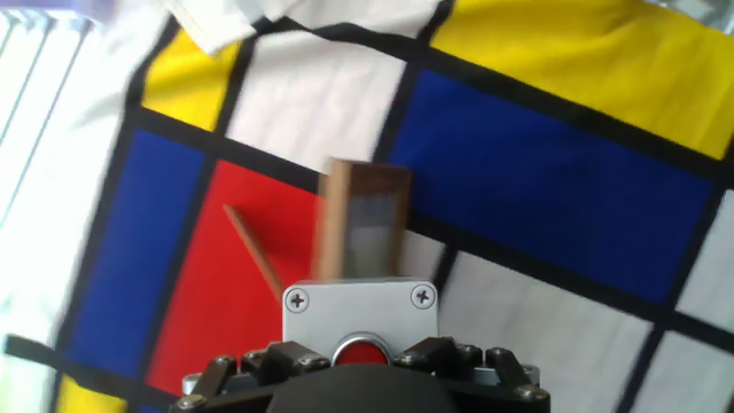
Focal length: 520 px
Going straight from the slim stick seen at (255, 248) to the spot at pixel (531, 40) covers 27.4 cm.
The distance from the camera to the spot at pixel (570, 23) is 40.1 cm.
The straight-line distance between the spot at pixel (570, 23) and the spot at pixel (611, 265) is 19.3 cm.
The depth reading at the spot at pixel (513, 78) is 40.8 cm.
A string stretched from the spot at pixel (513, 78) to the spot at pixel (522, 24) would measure 4.1 cm.
